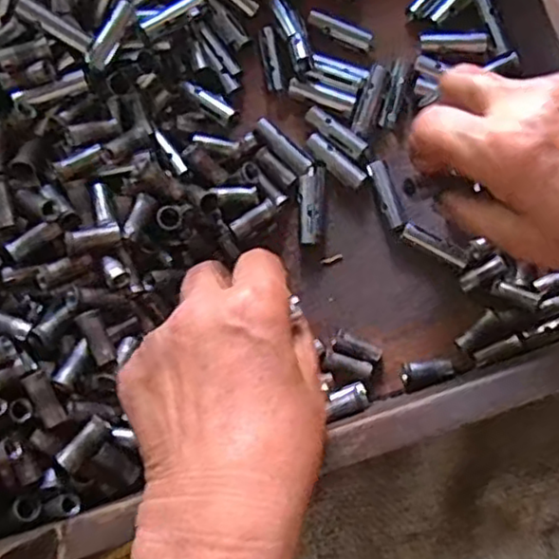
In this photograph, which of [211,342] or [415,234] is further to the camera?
[415,234]

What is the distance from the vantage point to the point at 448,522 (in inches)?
13.76

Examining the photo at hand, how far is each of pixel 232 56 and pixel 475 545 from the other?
0.286 metres

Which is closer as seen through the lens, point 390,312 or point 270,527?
point 270,527

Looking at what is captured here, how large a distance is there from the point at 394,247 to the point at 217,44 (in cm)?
14.7

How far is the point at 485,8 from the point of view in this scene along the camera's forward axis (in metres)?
0.362

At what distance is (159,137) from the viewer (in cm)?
35.4

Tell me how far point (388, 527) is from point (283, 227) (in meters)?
0.163

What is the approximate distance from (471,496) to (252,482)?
0.159 meters

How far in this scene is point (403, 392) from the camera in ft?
1.160

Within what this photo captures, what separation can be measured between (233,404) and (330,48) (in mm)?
216

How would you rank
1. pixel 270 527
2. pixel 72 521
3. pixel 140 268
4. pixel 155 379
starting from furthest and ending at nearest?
pixel 140 268 → pixel 72 521 → pixel 155 379 → pixel 270 527

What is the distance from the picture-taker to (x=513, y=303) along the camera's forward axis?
345mm

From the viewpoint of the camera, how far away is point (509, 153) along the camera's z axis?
251 mm

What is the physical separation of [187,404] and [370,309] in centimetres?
13.3

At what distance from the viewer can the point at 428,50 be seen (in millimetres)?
361

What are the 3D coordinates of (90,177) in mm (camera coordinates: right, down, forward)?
(-92, -50, 335)

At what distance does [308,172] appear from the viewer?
0.358m

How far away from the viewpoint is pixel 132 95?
0.346m

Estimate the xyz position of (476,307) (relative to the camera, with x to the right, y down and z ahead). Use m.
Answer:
(0.103, 0.015, 0.353)

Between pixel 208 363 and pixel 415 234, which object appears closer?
pixel 208 363

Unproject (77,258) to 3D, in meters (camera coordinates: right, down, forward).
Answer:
(-0.094, -0.010, 0.324)

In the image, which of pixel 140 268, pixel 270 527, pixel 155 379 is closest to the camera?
pixel 270 527
